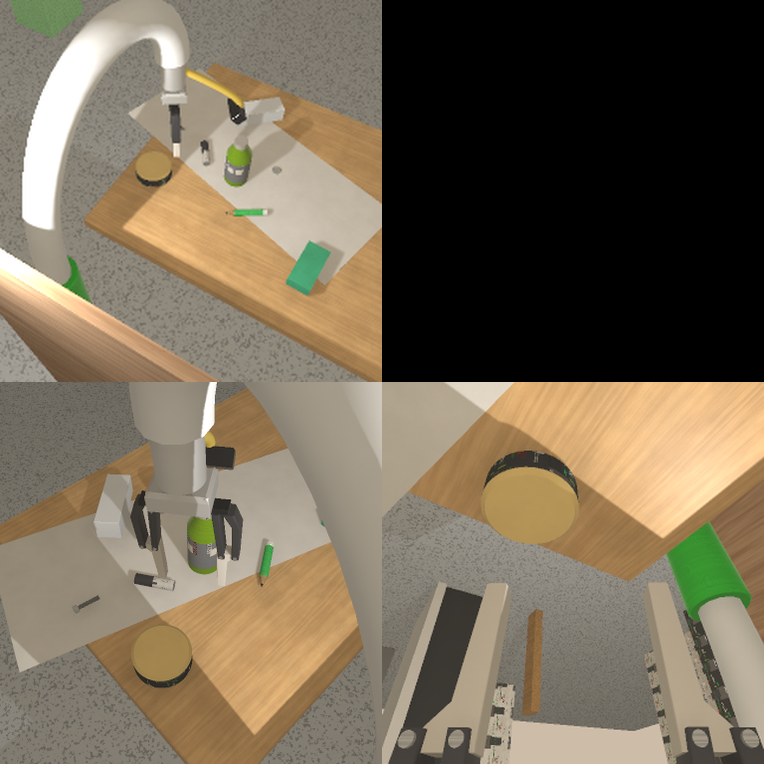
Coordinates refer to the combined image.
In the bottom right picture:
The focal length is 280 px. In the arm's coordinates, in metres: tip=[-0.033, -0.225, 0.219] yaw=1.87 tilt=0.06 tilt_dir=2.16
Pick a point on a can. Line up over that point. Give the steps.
Can: pixel (530, 497)
Where the gripper would land: (566, 438)
Gap right in the image ≈ -0.032 m
Gap up in the image ≈ -0.032 m
Image right, in the arm's axes = (cos(yaw), sin(yaw)) = (cos(1.87), sin(1.87)) = (-0.295, 0.956)
Image up, in the arm's axes = (-sin(yaw), cos(yaw)) = (-0.956, -0.295)
Move = gap right × image right + gap up × image up = -0.032 × (-0.295, 0.956) + (-0.032) × (-0.956, -0.295) = (0.040, -0.021) m
New position = tip + move = (-0.033, -0.225) + (0.040, -0.021) = (0.007, -0.246) m
Length of the move = √(0.040² + (-0.021)²) = 0.045 m
Already lined up (within 0.02 m)? 0.045 ≥ 0.02, so no
